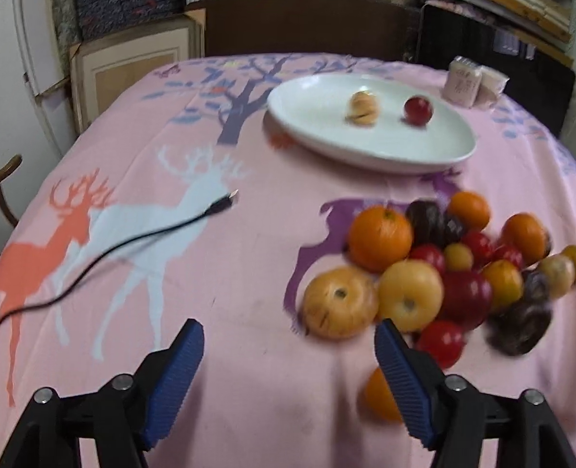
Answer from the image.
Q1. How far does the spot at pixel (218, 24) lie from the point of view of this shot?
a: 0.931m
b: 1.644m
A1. a: 0.931m

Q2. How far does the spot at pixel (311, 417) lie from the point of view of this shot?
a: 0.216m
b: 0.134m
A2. b: 0.134m

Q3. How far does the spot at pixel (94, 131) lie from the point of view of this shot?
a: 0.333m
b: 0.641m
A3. a: 0.333m

